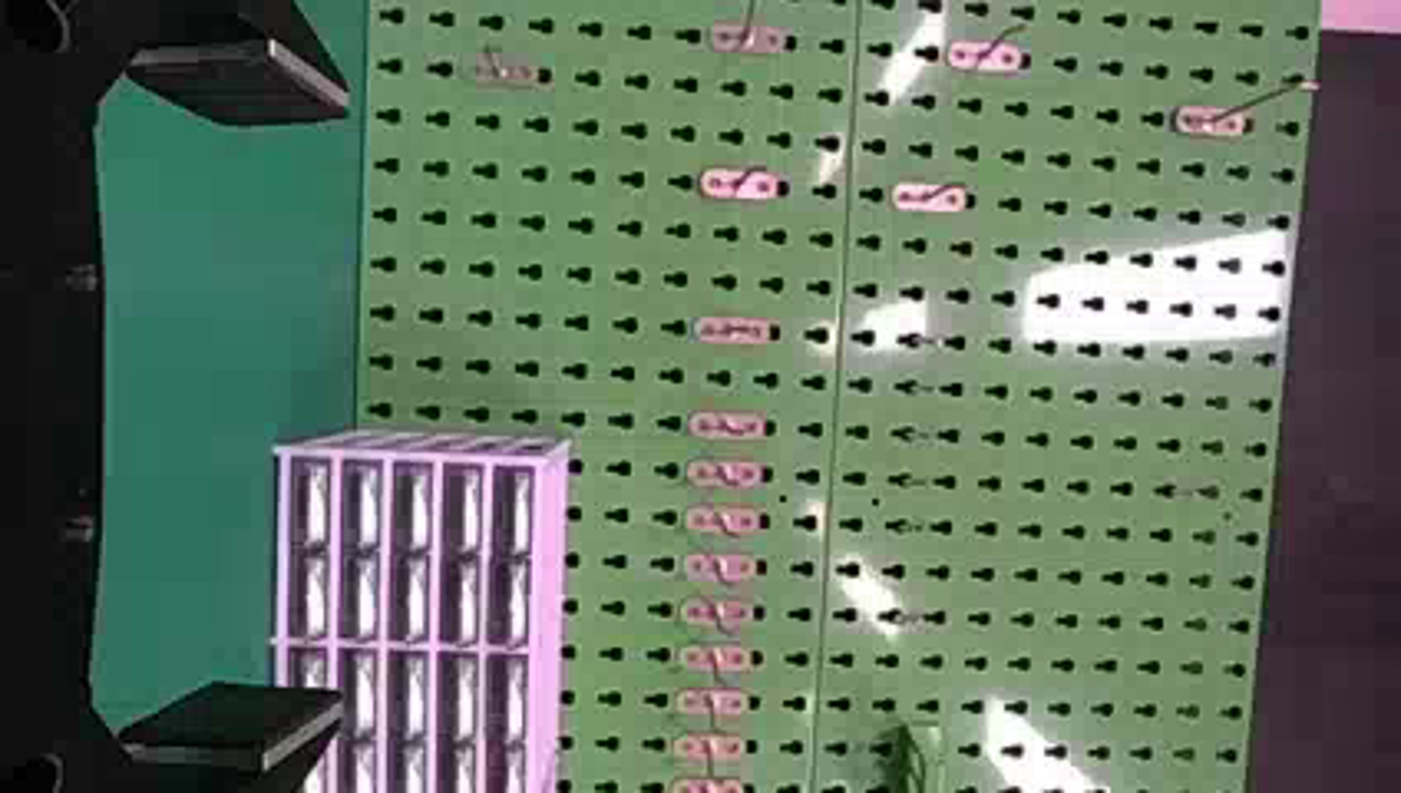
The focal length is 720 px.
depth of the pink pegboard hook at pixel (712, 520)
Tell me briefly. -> Around 75.4 centimetres.
